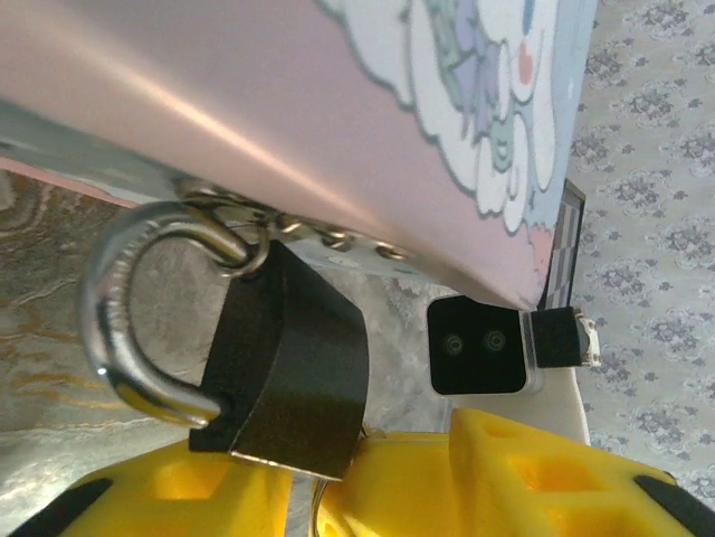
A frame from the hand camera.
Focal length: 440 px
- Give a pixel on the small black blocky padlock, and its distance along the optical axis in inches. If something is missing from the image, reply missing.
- x=297, y=375, 2.7 inches
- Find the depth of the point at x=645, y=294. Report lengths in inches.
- 21.9 inches.
